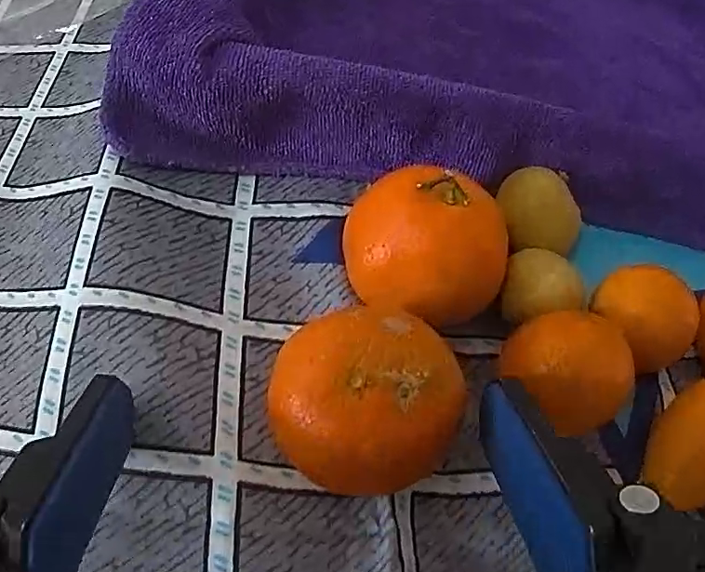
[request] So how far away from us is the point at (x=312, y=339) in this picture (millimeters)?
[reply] 114
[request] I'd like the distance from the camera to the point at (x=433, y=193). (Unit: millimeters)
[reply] 133
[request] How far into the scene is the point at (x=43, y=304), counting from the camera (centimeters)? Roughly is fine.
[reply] 13
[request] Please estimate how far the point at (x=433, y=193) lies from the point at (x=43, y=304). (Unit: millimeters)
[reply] 103
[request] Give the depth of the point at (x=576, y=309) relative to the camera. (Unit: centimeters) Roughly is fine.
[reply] 14
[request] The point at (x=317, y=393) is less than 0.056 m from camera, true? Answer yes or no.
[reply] no
